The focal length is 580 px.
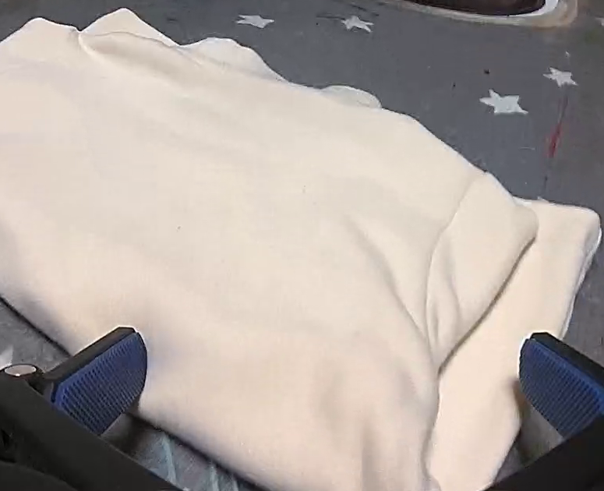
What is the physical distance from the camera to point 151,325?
153 mm

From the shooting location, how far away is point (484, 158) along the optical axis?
10.35 inches

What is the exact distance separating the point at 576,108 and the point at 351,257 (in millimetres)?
219

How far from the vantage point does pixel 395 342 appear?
5.84 inches

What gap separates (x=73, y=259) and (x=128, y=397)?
61mm

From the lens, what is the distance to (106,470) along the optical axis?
66 millimetres

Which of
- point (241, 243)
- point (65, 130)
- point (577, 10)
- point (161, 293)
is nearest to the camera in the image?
point (161, 293)

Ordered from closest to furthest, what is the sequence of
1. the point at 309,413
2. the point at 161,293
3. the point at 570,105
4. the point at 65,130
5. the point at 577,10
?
the point at 309,413 < the point at 161,293 < the point at 65,130 < the point at 570,105 < the point at 577,10

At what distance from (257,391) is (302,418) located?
0.52 inches

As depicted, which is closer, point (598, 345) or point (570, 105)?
point (598, 345)

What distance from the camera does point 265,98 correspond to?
243mm

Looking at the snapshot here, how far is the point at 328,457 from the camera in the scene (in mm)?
128

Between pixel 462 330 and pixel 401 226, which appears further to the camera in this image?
pixel 401 226

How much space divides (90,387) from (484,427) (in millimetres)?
106

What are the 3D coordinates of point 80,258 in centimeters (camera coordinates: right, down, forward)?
(-6.7, 0.5, 16.6)

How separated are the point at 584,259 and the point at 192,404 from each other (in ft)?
0.475

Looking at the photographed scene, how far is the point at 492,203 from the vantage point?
0.201 metres

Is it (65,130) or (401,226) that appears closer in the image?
(401,226)

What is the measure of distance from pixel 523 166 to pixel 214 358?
0.607 ft

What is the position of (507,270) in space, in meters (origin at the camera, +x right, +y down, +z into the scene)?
(0.069, 0.009, 0.186)

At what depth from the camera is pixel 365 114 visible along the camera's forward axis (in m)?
0.234

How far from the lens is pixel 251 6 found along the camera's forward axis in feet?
1.240

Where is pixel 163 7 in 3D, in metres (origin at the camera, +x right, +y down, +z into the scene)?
(-0.097, -0.161, 0.365)
